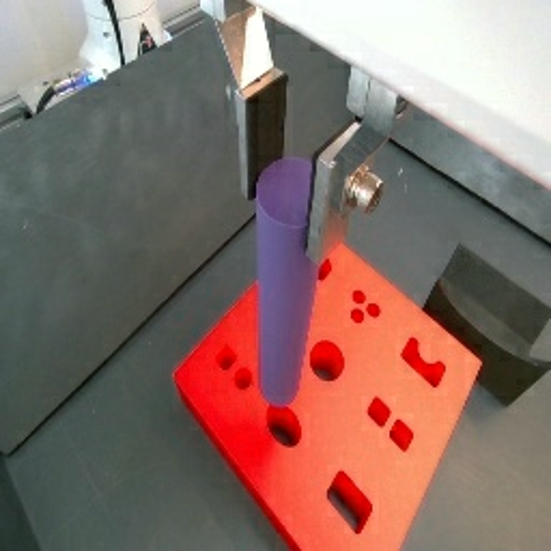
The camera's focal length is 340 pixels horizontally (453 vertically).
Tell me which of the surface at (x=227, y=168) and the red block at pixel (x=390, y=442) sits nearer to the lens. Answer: The red block at pixel (x=390, y=442).
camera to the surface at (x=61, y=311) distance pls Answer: 361 mm.
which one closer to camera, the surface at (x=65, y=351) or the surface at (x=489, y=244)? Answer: The surface at (x=65, y=351).
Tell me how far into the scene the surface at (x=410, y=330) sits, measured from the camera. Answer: 368 mm.
